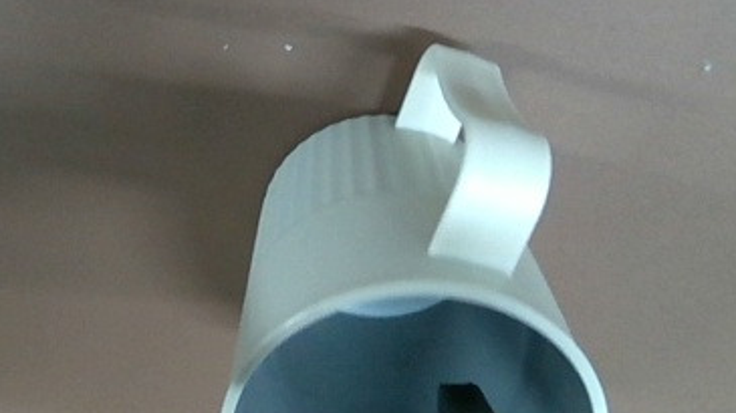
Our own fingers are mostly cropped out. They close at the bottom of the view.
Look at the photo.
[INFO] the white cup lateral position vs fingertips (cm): right 4
